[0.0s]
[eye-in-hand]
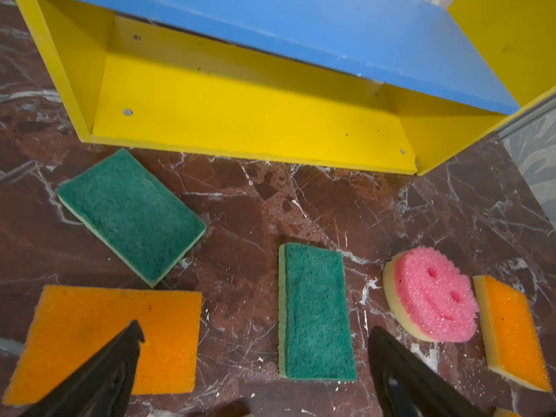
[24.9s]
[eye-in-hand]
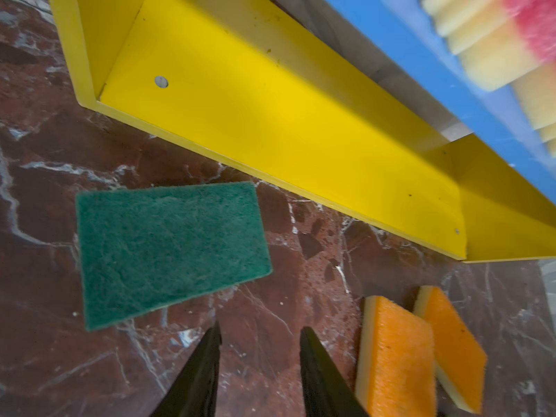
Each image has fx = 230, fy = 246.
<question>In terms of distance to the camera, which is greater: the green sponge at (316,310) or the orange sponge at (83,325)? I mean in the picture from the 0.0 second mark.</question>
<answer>The green sponge</answer>
